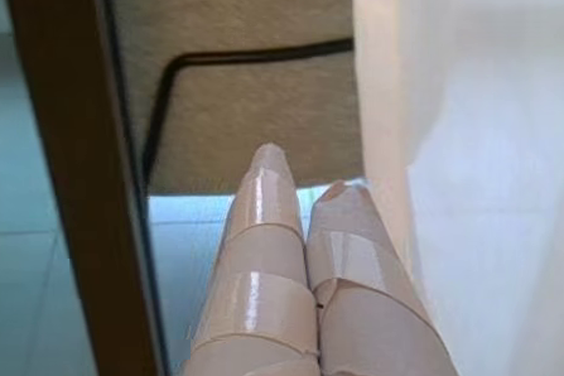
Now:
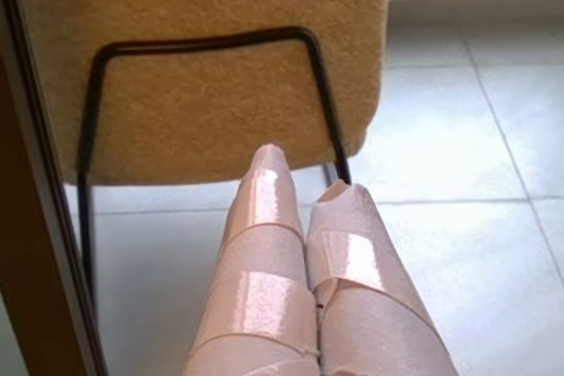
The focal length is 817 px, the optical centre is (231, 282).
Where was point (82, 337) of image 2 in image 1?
[148, 341]
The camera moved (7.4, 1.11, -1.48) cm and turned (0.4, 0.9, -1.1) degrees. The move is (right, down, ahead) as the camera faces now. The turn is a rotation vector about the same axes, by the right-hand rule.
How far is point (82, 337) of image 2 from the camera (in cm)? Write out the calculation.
In image 1: (148, 341)
Lens distortion: small
Without the rotation = (148, 341) rotated by (-0.4, -0.9, 1.1) degrees = (134, 345)
Parallax in x = 134 − 82 = 52 px
Pixels from centre = 134 − 231 = -97 px
Depth = (focal length × move right − pixels from centre × move ahead) / parallax = (817 × 7.4 − (-97) × (-1.48)) / 52 = (6045.8 − 143.56) / 52 = 5902.24 / 52 = 113.5 cm
